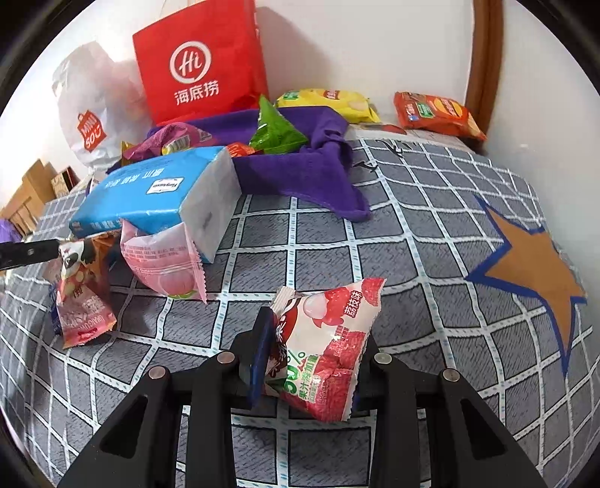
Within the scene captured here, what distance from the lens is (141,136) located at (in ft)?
1.150

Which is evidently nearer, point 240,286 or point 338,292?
point 338,292

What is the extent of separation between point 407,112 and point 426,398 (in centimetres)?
44.0

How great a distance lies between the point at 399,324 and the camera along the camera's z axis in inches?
4.66

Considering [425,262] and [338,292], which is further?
[425,262]

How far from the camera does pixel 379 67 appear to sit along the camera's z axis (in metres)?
0.340

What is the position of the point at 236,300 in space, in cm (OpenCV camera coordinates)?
(-4.2, 2.8, 13.8)

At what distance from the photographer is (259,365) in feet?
0.259

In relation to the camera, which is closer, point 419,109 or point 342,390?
point 342,390

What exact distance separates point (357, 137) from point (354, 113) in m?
0.075

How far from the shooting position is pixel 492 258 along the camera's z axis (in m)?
0.139

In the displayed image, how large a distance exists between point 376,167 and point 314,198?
89 millimetres

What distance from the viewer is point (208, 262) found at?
153 millimetres

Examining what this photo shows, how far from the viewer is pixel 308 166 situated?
0.179 m

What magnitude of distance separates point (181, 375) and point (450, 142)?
465 mm

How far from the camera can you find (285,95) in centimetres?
34.0

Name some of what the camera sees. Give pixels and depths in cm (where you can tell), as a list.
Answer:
- pink packet (165, 262): 11.7 cm
- stiff red paper bag (198, 64)
- yellow chips bag (330, 103): 33.3 cm
- green triangular pouch (275, 129): 23.4 cm
- panda-print packet (80, 297)
- grey checked bed cover (411, 233): 16.2 cm

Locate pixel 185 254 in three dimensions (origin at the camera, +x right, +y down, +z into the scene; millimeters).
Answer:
(-67, 0, 119)
